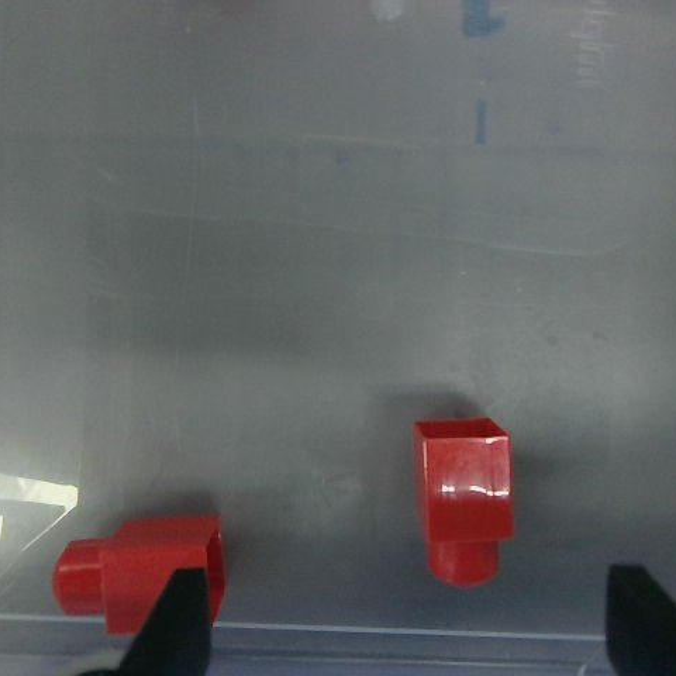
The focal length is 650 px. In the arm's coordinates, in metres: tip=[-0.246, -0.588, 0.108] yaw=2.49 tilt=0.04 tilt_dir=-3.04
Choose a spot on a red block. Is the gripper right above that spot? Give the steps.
Red block: pixel (464, 457)
Where the gripper would land: (383, 463)
Gap right in the image ≈ 0.027 m
Gap up in the image ≈ 0.011 m
Image right, in the arm's axes = (cos(yaw), sin(yaw)) = (cos(2.49), sin(2.49)) = (-0.795, 0.606)
Image up, in the arm's axes = (-sin(yaw), cos(yaw)) = (-0.606, -0.795)
Move = gap right · image right + gap up · image up = 0.027 · (-0.795, 0.606) + 0.011 · (-0.606, -0.795) = (-0.028, 0.008) m
Goal = tip + move = (-0.246, -0.588) + (-0.028, 0.008) = (-0.274, -0.580) m
Distance to move = √((-0.028)² + 0.008²) = 0.029 m
Lined up (within 0.02 m)? 0.029 ≥ 0.02, so no
